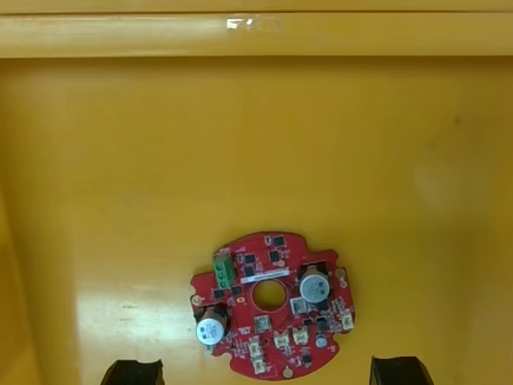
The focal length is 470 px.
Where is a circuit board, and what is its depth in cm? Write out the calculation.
Pixel: (229, 307)
Opposite edges: (196, 320), (350, 292)
Size in the image = sqrt((350 - 196)^2 + (320 - 292)^2) = 157 px
Actual size ≈ 8.7 cm
Depth = focal length * actual size / size in the image = 470 * 8.7 / 157 = 26.0 cm
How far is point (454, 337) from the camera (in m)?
0.283
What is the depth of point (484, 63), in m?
0.232
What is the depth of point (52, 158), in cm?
25.1
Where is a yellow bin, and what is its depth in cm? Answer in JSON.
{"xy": [383, 32], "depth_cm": 16.7}
